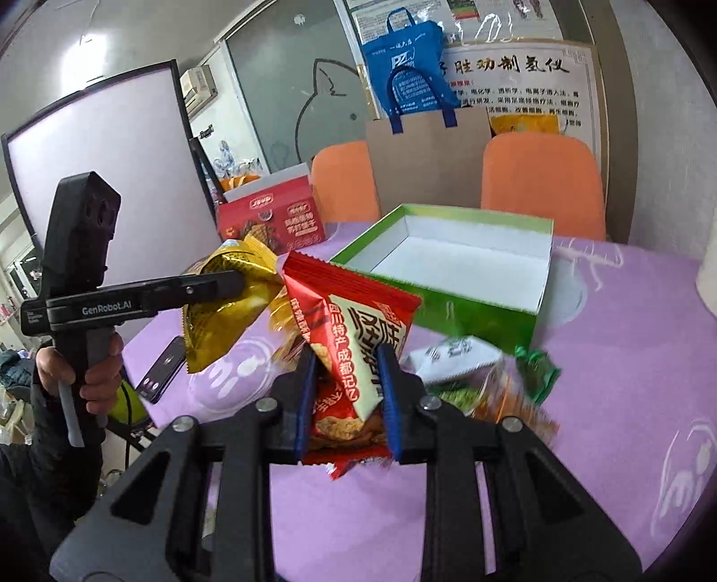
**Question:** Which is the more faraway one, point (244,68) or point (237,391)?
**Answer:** point (244,68)

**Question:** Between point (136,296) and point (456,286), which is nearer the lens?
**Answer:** point (136,296)

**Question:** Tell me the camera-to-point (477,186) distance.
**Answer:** 743 millimetres

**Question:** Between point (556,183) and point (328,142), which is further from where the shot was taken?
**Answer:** point (328,142)

